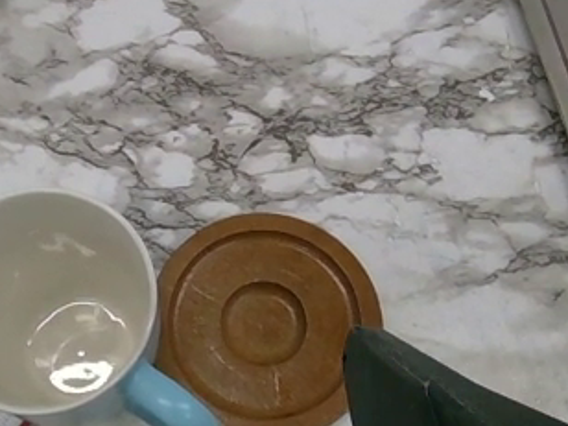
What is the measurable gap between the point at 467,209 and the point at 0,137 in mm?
245

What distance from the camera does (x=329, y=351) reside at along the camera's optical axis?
339 mm

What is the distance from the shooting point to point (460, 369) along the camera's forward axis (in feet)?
1.15

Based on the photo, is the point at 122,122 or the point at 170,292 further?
the point at 122,122

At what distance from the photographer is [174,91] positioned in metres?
0.39

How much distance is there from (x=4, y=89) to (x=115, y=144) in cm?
7.1

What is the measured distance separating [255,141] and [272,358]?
0.381 feet

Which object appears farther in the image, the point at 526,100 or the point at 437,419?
the point at 526,100

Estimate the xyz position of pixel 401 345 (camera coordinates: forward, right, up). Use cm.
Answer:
(13.1, 2.0, -2.3)

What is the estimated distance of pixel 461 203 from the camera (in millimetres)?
383

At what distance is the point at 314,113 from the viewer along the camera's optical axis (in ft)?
1.29

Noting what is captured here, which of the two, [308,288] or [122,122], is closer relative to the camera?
[308,288]

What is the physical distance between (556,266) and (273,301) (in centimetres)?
14.0

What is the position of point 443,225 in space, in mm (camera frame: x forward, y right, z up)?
(378, 78, -7)

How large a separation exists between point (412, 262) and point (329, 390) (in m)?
0.08

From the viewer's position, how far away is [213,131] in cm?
38.5

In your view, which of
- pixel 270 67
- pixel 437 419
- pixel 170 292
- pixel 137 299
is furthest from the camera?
pixel 270 67

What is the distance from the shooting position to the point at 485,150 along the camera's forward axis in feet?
1.30

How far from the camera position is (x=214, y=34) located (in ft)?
1.34

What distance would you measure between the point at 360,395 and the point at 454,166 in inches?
10.51

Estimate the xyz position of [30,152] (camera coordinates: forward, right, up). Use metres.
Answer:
(0.370, -0.134, 0.033)

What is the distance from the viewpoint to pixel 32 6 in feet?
1.32

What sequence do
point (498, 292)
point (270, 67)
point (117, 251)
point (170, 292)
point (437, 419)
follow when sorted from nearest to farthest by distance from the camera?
1. point (437, 419)
2. point (117, 251)
3. point (170, 292)
4. point (498, 292)
5. point (270, 67)
